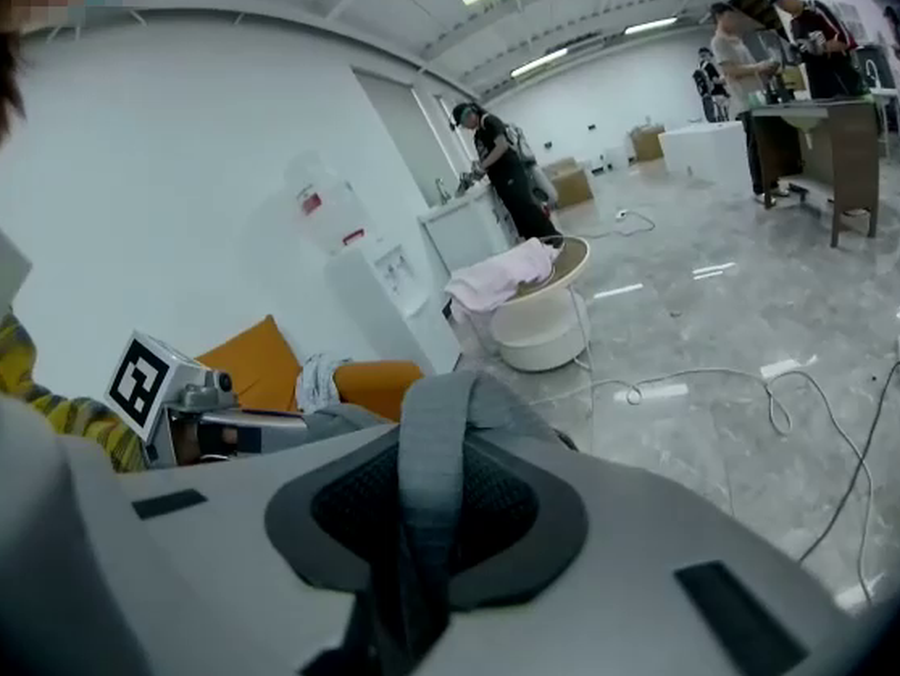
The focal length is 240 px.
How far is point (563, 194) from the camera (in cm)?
321.5
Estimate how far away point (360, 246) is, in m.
0.955
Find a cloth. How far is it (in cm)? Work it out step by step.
Position in the image: (487, 284)
Edges: (453, 299), (557, 255)
Span in the image = sqrt((557 - 453)^2 + (299 - 255)^2) = 113 px
Real span ≈ 39.8 cm
Distance from the camera = focal length * real span / span in the image = 240 * 39.8 / 113 = 84.5 cm
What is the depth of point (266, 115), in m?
0.962
